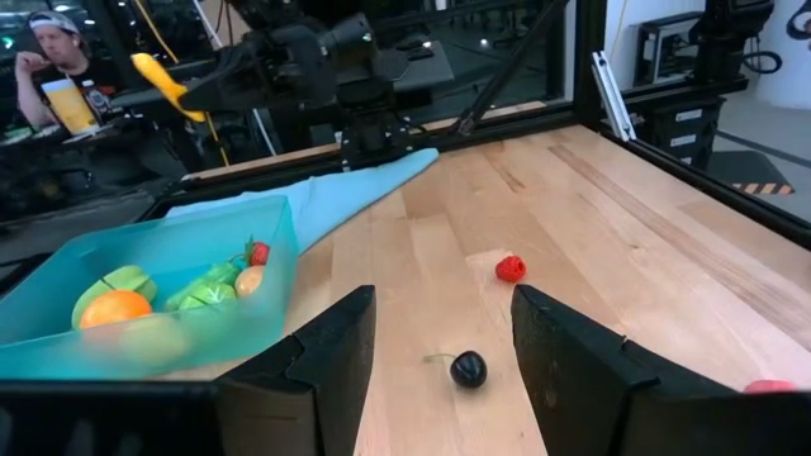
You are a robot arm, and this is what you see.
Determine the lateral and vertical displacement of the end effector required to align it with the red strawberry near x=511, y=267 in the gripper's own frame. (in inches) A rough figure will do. 3 inches to the right / 4 inches down
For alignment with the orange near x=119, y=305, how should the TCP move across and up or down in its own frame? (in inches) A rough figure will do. 11 inches to the left / 5 inches down
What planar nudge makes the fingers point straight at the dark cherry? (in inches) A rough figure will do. 1 inch to the right, then 5 inches down
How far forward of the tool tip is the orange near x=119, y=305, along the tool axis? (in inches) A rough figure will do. 9 inches
